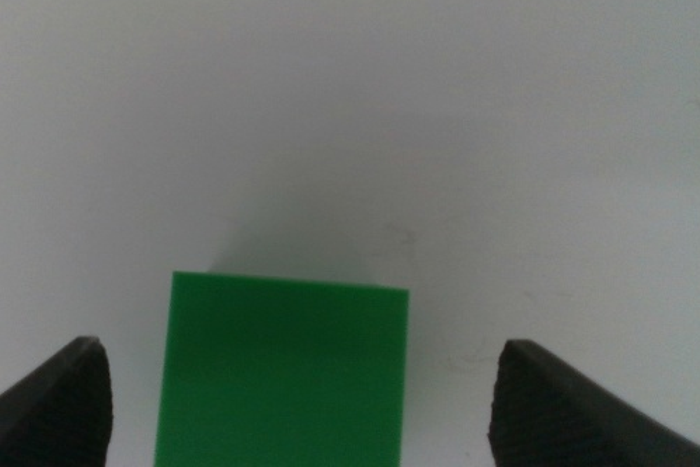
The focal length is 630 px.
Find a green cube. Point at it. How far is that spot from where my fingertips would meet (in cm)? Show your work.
Where the fingertips would meet: at (303, 383), depth ~ 11.9 cm
Green cube: at (286, 369), depth ~ 14.2 cm
Ahead = object depth - fingertip depth = 14.2 - 11.9 = 2.3 cm
Right of the fingertips ~ -0.2 cm
Down from the fingertips ~ 0.3 cm
Straight-line distance = sqrt(ahead**2 + right**2 + down**2) = sqrt(2.3**2 + (-0.2)**2 + 0.3**2) = 2.3 cm
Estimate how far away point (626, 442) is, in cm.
8.1
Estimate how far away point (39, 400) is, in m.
0.090
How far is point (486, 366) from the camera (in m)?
0.173
